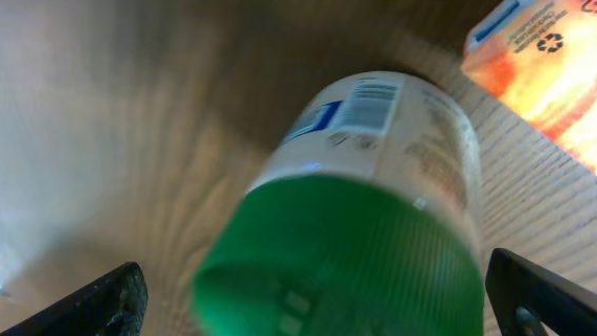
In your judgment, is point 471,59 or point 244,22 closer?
point 471,59

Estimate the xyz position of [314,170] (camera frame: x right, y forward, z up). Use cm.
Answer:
(0.4, 8.2, 0.0)

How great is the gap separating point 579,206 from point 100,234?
0.348m

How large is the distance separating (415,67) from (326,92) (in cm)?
3.2

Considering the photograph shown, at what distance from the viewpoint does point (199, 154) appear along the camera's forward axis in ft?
0.630

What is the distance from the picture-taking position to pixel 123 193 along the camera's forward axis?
0.251m

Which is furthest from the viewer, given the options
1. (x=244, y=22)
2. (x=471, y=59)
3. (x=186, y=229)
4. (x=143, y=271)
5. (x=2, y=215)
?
(x=2, y=215)

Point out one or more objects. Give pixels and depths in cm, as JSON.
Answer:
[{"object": "green cap", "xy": [333, 268], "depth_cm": 6.3}, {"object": "white bottle", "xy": [395, 143], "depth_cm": 8.7}, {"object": "orange box", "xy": [563, 48], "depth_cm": 7.5}]

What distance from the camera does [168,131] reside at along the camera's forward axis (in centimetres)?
19.0

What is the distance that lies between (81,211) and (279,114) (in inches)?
9.56

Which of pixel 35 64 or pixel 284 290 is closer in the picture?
pixel 284 290

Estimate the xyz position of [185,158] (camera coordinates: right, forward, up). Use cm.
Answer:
(-6.5, 19.9, 0.6)

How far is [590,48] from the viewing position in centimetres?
7.2

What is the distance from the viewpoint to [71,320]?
0.069 metres

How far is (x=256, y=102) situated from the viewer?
0.505 ft

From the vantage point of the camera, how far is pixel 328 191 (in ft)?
0.247

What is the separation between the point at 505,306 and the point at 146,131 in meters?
0.188

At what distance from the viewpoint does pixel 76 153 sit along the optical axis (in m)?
0.243
